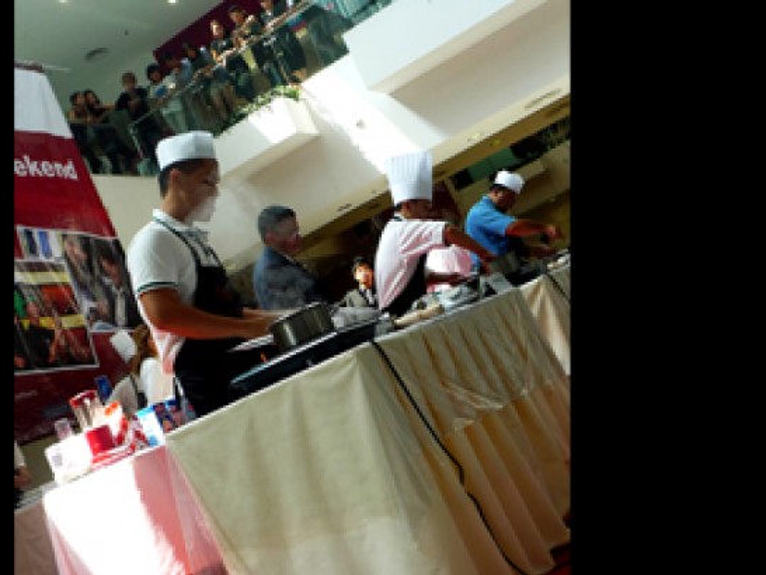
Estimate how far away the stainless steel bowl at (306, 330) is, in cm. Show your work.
Endpoints: (272, 337), (331, 313)
Real size ≈ 13.9 cm
Size in the image = √((331 − 272)² + (337 − 313)²) = 64 px
Focal length ≈ 940 px
Depth = focal length × real size ÷ size in the image = 940 × 13.9 ÷ 64 = 204.2 cm
